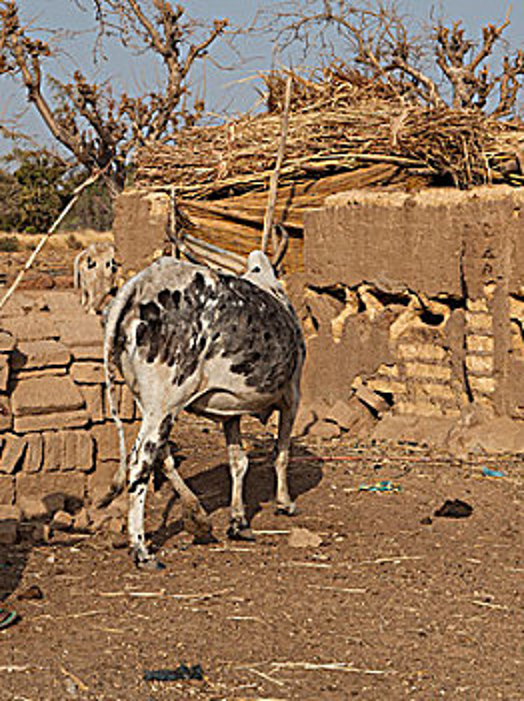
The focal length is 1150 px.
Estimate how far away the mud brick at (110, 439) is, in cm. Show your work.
Endpoints: (90, 431), (138, 431)
True size ~ 34.9 cm
Apparent size = 138 - 90 = 48 px
Depth = focal length * true size / apparent size = 1150 * 34.9 / 48 = 836.1 cm
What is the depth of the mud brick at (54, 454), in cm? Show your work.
Endpoints: (53, 431), (53, 471)
True size ~ 28.0 cm
Apparent size = 471 - 431 = 40 px
Depth = focal length * true size / apparent size = 1150 * 28.0 / 40 = 805.0 cm
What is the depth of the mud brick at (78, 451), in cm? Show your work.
Endpoints: (78, 430), (78, 471)
True size ~ 29.4 cm
Apparent size = 471 - 430 = 41 px
Depth = focal length * true size / apparent size = 1150 * 29.4 / 41 = 824.6 cm
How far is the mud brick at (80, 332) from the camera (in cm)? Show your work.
Endpoints: (59, 331), (102, 331)
True size ~ 32.3 cm
Apparent size = 102 - 59 = 43 px
Depth = focal length * true size / apparent size = 1150 * 32.3 / 43 = 863.8 cm
